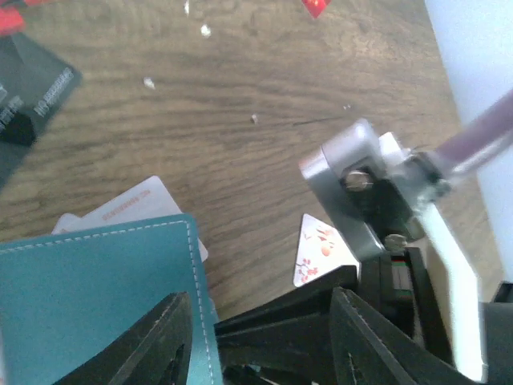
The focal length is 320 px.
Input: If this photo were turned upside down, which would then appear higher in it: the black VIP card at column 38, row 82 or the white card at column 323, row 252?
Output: the white card
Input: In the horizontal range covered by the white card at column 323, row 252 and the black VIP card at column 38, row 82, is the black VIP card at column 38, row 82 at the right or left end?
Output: left
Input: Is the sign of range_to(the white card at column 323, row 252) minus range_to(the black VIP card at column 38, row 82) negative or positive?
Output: positive
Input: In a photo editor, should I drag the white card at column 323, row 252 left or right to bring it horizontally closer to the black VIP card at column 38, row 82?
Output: left
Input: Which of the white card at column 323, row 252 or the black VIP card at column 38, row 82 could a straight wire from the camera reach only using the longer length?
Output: the white card
